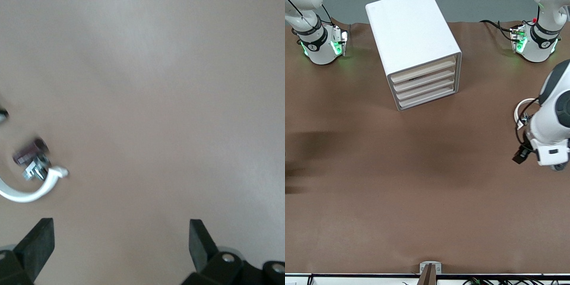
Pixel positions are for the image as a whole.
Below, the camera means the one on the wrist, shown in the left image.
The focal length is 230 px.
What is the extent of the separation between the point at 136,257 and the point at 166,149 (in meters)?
0.23

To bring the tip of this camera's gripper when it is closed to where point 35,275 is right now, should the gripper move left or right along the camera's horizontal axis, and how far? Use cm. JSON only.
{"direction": "left", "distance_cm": 4.3}

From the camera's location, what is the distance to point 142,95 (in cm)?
40.4

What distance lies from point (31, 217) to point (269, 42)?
54.7cm

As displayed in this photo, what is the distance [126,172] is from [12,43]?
0.33 meters

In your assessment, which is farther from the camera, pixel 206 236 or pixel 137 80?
pixel 137 80

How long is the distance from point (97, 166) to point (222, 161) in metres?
0.23

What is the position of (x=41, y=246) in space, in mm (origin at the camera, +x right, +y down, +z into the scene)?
(-59, 61, 131)

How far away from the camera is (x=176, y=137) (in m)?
0.41

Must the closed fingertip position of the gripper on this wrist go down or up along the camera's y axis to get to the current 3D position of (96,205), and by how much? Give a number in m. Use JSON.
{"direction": "down", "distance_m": 0.059}

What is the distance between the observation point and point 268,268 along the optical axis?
98 mm

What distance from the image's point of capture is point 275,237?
40.4cm

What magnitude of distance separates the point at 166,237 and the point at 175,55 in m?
0.33

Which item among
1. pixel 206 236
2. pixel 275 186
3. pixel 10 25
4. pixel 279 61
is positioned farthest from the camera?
pixel 10 25

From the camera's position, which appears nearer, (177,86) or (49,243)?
(49,243)

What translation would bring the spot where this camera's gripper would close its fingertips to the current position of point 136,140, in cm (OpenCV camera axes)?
(0.5, -6.8, 25.4)

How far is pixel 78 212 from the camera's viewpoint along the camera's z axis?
1.500 feet

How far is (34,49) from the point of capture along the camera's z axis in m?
0.42

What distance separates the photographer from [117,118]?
1.369 feet

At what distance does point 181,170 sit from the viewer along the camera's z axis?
0.41m

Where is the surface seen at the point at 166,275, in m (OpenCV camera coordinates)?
(0.046, 0.262, 0.448)

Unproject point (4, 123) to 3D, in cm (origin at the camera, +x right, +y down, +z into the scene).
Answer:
(-27.9, -3.9, 45.5)

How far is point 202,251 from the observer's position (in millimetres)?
119

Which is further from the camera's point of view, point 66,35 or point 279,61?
point 66,35

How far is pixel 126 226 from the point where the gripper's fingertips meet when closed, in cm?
30.0

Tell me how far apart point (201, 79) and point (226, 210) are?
23.3cm

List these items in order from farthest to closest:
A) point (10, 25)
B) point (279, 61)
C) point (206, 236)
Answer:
point (10, 25) → point (279, 61) → point (206, 236)
